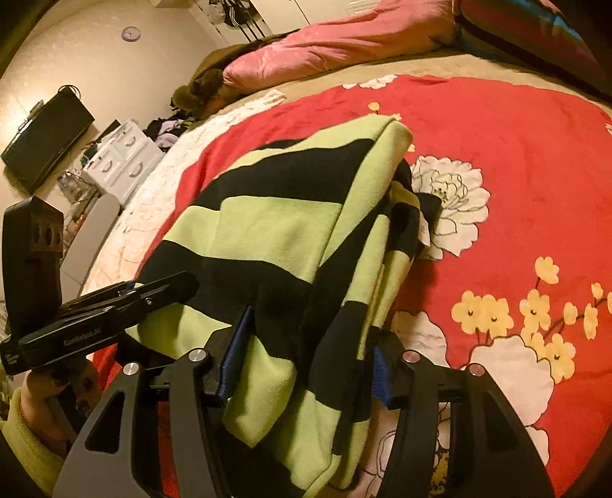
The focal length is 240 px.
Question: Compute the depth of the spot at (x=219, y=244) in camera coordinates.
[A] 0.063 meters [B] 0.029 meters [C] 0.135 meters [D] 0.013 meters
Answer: C

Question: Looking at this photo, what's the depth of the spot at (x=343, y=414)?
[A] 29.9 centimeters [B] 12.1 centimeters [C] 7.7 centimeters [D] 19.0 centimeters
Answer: C

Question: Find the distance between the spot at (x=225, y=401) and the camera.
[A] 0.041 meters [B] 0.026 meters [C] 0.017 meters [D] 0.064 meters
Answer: D

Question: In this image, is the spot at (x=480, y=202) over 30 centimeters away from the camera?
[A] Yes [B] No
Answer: B

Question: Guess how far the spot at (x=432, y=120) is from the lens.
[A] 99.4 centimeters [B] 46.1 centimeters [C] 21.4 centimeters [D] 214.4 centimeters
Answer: C

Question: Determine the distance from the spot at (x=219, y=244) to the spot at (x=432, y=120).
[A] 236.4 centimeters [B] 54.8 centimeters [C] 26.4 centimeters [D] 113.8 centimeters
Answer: C

